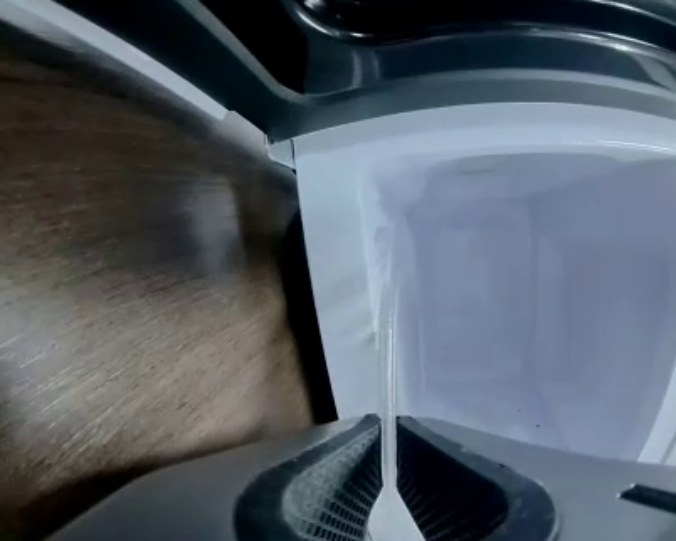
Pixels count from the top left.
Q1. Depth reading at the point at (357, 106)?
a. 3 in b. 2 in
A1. a

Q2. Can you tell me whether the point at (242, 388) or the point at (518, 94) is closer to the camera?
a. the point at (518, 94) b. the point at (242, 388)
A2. a

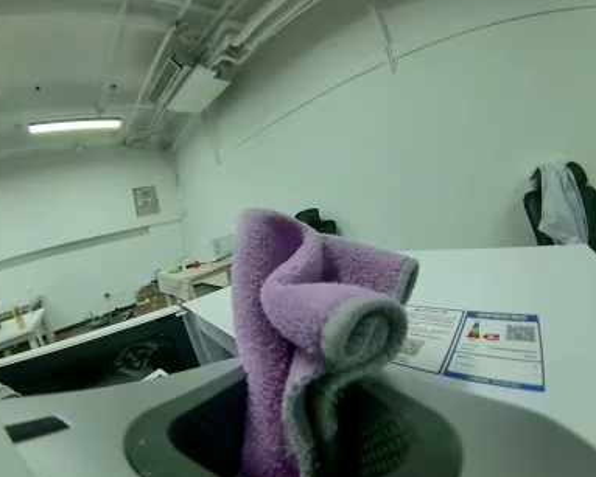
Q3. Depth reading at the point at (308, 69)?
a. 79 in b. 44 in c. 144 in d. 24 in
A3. a

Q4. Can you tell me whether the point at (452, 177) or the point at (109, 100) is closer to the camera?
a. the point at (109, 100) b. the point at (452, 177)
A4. b

